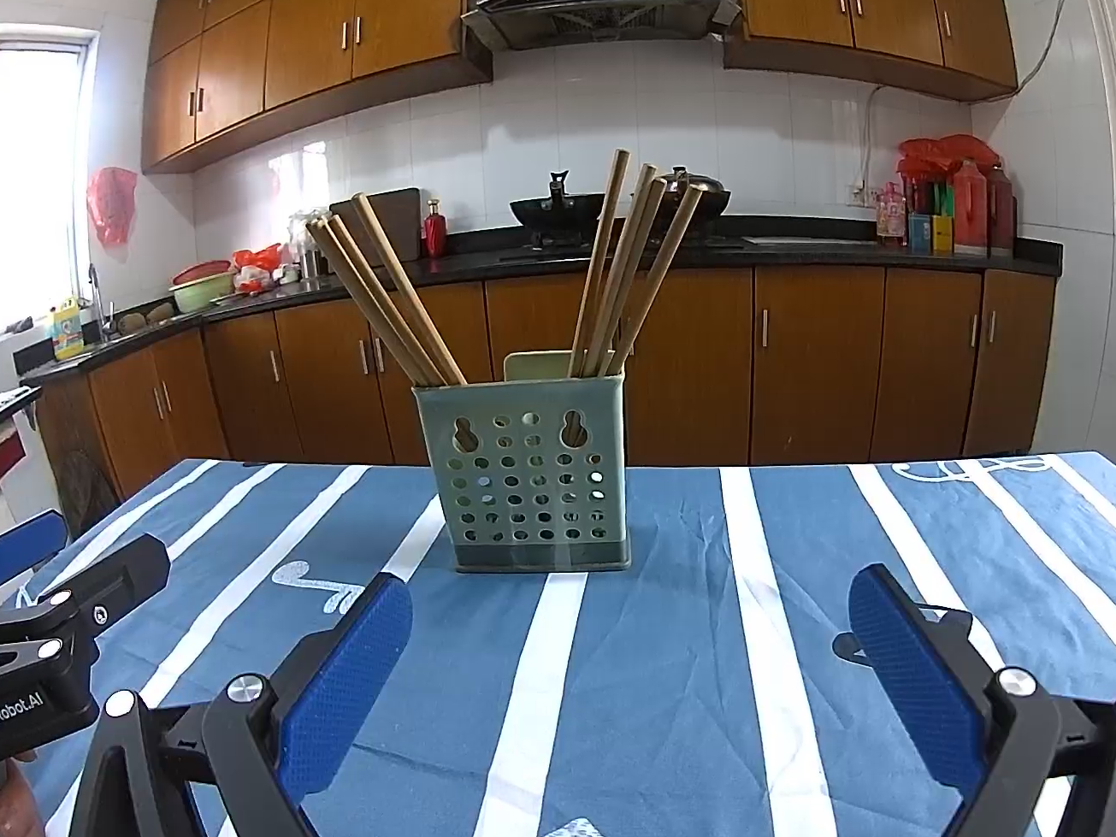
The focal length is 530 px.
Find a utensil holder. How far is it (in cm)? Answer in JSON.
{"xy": [526, 455], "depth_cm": 32.9}
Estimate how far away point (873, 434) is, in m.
1.59
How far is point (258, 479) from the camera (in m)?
0.49
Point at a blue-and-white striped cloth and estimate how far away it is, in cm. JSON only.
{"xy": [640, 771], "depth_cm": 21.1}
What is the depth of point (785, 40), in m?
1.33
